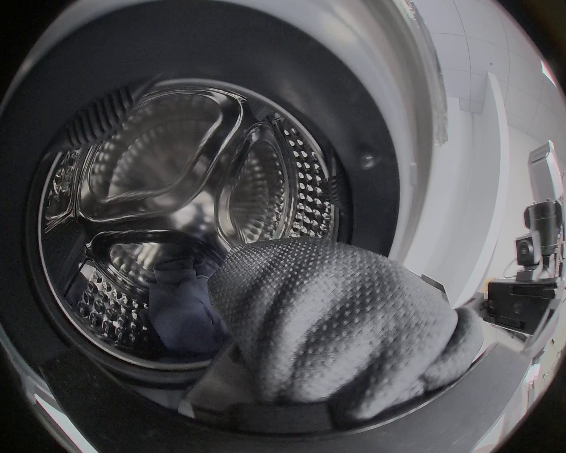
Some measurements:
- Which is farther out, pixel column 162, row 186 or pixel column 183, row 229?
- pixel column 183, row 229
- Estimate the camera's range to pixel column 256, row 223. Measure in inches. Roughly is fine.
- about 15 inches
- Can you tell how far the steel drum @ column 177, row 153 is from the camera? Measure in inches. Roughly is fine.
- about 9 inches
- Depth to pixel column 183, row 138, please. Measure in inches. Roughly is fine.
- about 9 inches
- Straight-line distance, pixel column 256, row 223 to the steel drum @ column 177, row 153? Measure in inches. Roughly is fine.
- about 9 inches
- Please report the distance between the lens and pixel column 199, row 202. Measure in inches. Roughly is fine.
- about 11 inches
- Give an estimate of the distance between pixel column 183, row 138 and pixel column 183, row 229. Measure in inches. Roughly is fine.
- about 7 inches
